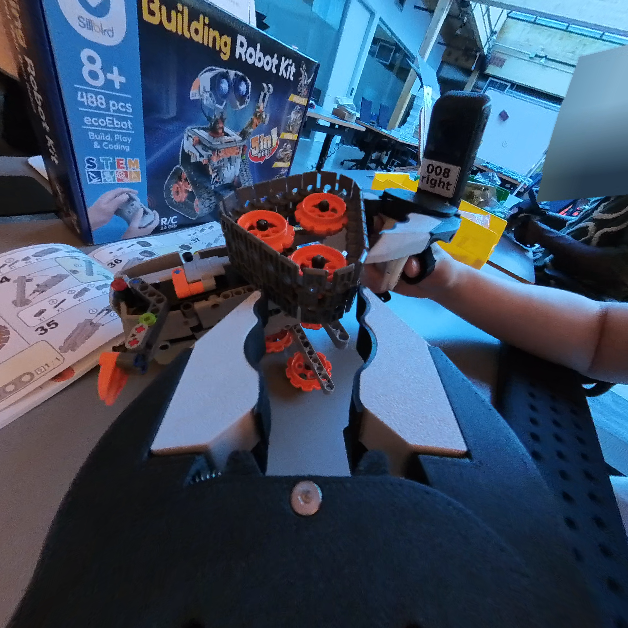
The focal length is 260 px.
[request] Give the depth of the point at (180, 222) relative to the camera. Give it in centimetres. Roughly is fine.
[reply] 35 cm
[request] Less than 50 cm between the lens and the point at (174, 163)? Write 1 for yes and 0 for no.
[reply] 1
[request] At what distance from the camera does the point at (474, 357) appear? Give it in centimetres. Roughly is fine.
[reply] 35 cm
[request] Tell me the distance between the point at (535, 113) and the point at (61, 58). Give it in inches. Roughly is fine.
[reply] 163 in
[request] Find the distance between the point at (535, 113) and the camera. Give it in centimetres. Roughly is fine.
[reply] 281 cm
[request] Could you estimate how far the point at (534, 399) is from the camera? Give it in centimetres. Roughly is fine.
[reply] 29 cm
